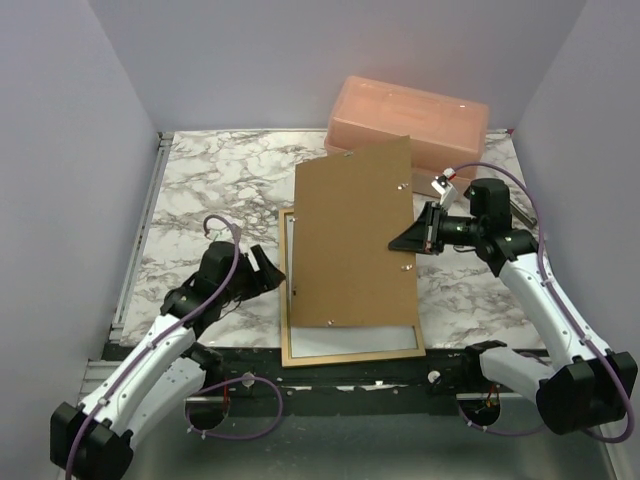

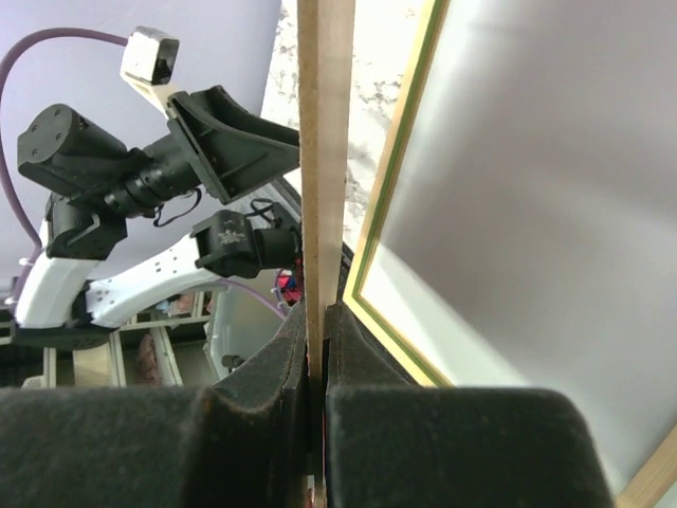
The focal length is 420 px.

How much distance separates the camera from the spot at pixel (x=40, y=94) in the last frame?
63.2 centimeters
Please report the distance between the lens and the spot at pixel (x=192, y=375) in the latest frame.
283.2 centimeters
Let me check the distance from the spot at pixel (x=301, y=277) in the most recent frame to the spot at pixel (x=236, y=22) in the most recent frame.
45.0 centimeters
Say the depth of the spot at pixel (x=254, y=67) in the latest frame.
75.5 centimeters
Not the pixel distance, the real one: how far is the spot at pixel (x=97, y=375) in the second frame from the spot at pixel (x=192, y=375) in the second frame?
58.6 centimeters
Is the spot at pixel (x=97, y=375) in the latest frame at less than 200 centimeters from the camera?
no
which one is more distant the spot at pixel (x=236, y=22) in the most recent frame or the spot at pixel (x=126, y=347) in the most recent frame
the spot at pixel (x=126, y=347) in the most recent frame
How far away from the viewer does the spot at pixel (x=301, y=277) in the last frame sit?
65.0 centimeters
